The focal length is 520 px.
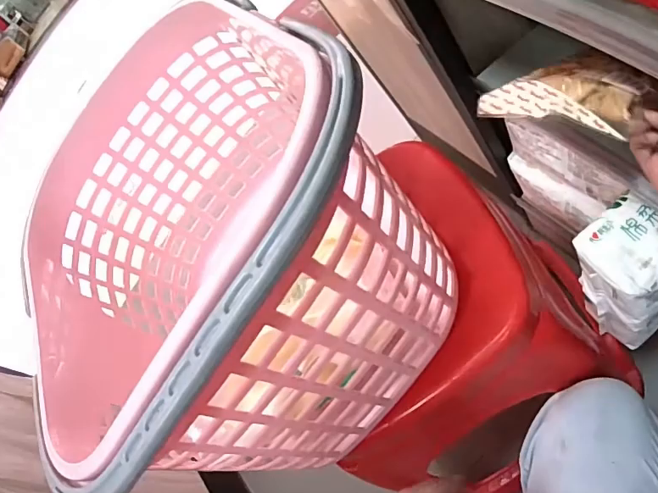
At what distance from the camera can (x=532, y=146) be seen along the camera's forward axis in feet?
2.150

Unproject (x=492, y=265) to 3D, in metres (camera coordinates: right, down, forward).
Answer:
(0.141, 0.017, 0.436)

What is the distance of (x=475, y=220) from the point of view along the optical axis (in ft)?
1.519

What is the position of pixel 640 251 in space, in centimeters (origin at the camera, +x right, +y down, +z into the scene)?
(31.3, 0.0, 46.3)

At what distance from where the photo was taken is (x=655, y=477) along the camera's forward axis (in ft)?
1.305

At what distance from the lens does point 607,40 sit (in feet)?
1.027

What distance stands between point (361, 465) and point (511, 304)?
22.3cm

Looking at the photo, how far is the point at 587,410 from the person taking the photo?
0.445 m

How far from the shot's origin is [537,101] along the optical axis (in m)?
0.401

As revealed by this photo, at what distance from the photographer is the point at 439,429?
46.8cm

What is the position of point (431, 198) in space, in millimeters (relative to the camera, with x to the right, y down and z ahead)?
(100, -48, 511)

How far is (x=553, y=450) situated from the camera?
0.442m

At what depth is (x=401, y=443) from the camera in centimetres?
47.2
